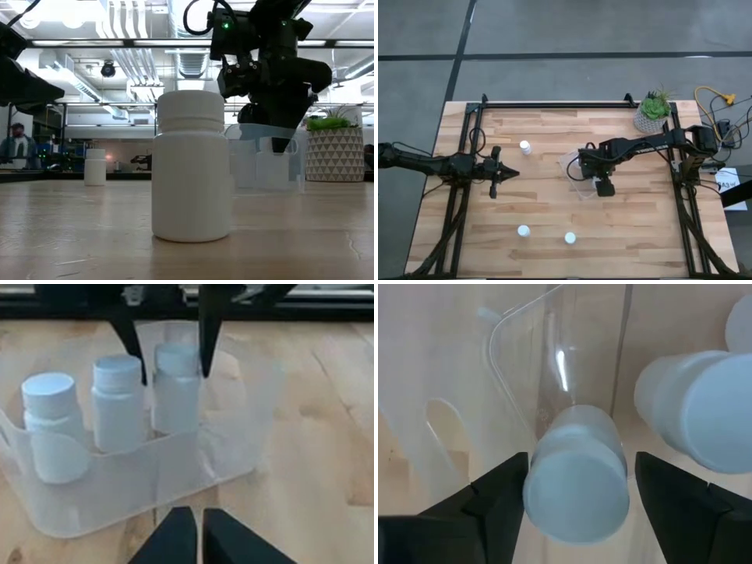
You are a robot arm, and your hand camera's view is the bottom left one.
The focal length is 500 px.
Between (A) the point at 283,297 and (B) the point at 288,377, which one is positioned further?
(A) the point at 283,297

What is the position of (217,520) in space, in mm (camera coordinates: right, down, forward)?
(6, 19, 100)

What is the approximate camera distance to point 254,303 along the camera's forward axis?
28.74 inches

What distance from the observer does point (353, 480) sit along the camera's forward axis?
0.369 metres

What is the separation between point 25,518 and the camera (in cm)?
32.9

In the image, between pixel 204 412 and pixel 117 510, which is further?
pixel 204 412

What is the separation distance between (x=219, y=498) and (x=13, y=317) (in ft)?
1.745

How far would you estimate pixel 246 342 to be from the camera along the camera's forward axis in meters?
0.646

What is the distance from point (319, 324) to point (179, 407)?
1.303 ft

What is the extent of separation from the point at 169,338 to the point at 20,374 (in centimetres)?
12.1

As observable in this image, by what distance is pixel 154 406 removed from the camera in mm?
405

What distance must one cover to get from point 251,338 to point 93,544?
0.425 m

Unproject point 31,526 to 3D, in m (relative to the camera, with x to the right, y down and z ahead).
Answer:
(-0.103, 0.068, 0.321)

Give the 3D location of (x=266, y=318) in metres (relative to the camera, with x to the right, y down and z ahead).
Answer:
(0.113, -0.150, 0.729)

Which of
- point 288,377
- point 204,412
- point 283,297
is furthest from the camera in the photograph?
point 283,297

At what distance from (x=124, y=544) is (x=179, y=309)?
0.458 meters

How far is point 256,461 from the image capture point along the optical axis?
0.380 metres

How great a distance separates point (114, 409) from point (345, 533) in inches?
6.89

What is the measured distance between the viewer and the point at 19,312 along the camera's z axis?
736mm

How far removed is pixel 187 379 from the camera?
1.268 feet

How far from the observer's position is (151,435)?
0.400 metres

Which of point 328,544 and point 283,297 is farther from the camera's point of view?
point 283,297

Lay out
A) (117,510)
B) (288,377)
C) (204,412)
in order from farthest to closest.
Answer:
(288,377), (204,412), (117,510)
